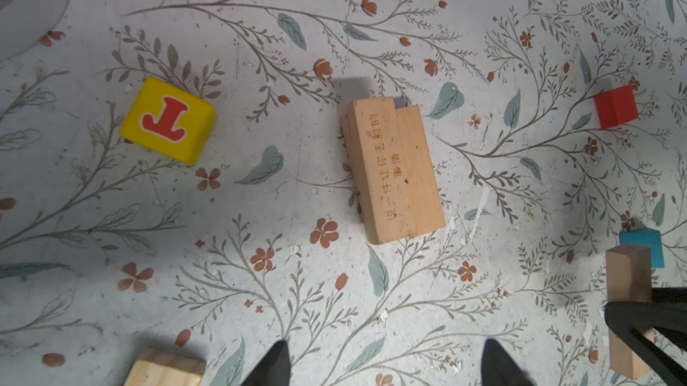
Input: If this photo were flipped upside down, would the teal cube at pixel x=644, y=235 appear above the red block at pixel x=616, y=103?
(A) yes
(B) no
Output: A
Input: Which of the red letter or the teal cube at pixel x=644, y=235 has the larger y coordinate if y increases downward in the image?
(A) the teal cube
(B) the red letter
Output: A
Input: Judging sizes from this photo as if everything were the same distance away, would you overestimate or underestimate the size of the red letter relative to the red block at pixel x=616, y=103?
(A) underestimate
(B) overestimate
Output: B
Input: To move the red block at pixel x=616, y=103 farther from the middle of the picture, which way would it have to go, left or right?
(A) right
(B) left
Output: A
Input: Would the red block at pixel x=616, y=103 be left of centre in a horizontally flipped copy of this image?
(A) yes
(B) no
Output: A
Input: Using only one horizontal arrow key, which one, left or right, walks a crosshair from the red letter onto the teal cube at pixel x=644, y=235?
(A) right
(B) left
Output: A
